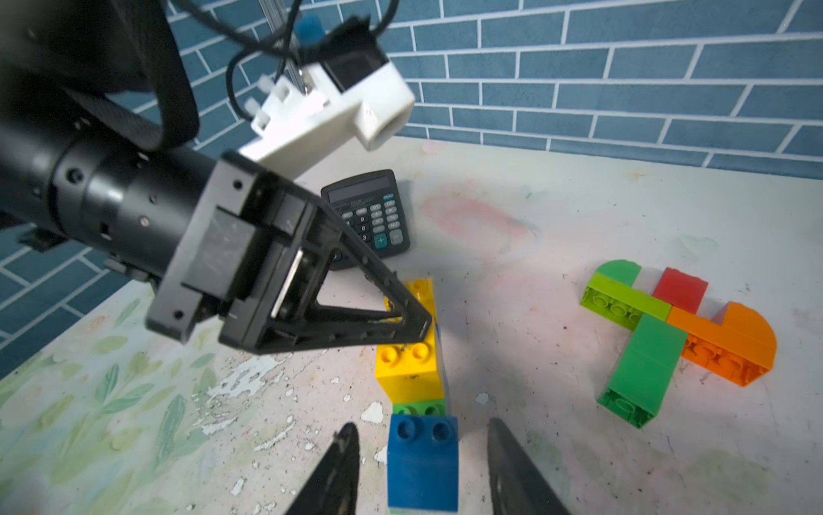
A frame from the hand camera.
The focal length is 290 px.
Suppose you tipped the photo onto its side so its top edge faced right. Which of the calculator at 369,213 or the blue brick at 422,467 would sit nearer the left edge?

the blue brick

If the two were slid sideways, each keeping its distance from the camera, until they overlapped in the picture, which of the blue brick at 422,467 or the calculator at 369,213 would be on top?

the blue brick

